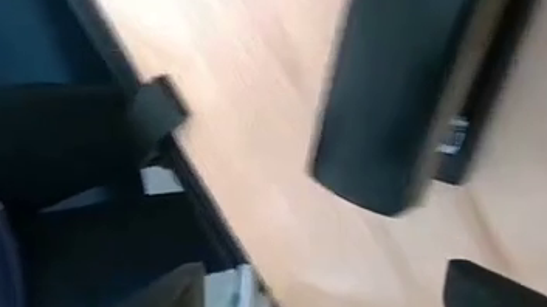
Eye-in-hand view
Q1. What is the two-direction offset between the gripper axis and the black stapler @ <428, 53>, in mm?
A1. 25 millimetres to the right and 46 millimetres up

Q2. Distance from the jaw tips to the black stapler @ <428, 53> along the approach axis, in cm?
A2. 2.3 centimetres

